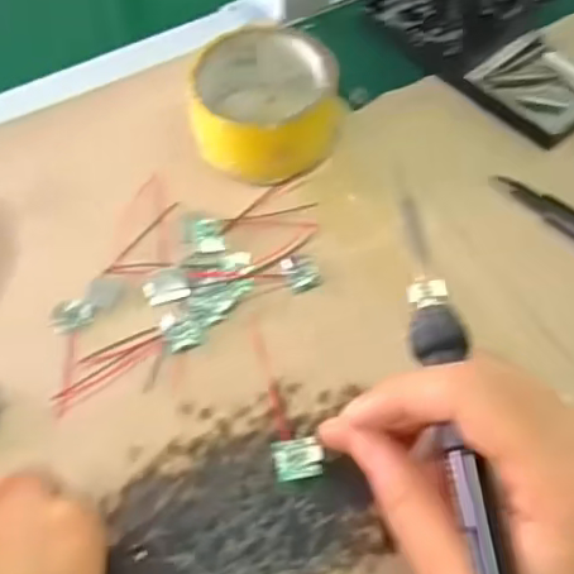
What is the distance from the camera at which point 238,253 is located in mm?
397

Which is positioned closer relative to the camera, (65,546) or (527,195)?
(65,546)

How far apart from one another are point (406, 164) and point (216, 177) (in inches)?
4.51

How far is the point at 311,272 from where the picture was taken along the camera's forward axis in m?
0.392

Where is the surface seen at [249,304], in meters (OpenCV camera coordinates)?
(-0.020, 0.009, 0.383)

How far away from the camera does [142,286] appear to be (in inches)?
15.26

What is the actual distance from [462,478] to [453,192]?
0.206 m

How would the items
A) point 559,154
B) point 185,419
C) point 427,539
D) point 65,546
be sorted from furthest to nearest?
point 559,154
point 185,419
point 427,539
point 65,546

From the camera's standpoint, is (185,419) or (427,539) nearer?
(427,539)

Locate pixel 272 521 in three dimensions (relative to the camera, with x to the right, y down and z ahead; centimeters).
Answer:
(-0.7, 10.4, 33.2)

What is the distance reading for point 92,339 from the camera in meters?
0.370

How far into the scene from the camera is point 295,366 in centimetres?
37.1

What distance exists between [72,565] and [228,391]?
0.131 meters

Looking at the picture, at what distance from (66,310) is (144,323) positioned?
0.140 ft

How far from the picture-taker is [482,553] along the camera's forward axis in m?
0.252

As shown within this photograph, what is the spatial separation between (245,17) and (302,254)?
0.721ft

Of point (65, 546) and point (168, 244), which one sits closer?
point (65, 546)

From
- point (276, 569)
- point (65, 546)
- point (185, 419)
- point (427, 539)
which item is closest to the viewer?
point (65, 546)

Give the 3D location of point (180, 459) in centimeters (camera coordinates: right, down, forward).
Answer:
(-5.0, 8.0, 34.3)

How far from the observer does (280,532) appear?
1.079ft

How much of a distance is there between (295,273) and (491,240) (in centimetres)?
10.9

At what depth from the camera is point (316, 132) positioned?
1.402 ft

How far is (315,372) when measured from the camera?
370 mm
